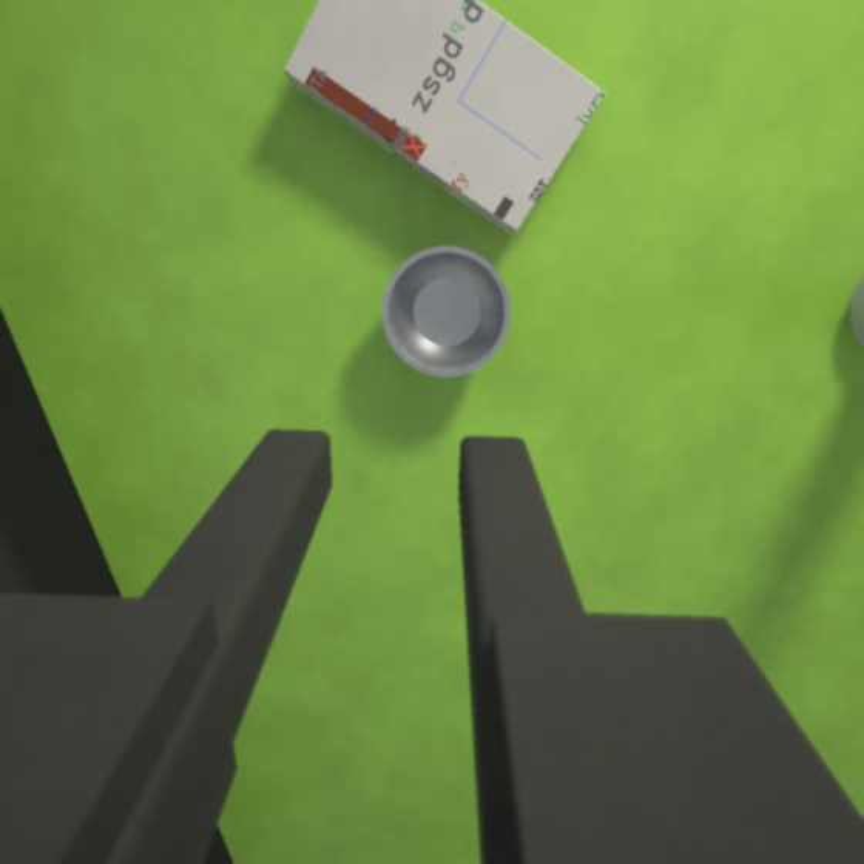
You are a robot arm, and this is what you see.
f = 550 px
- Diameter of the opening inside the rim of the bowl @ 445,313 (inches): 3.2
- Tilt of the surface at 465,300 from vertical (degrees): 90
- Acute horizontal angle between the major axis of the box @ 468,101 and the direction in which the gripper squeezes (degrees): 31
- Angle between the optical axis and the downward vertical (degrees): 14
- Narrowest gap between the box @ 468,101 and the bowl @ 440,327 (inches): 1.1
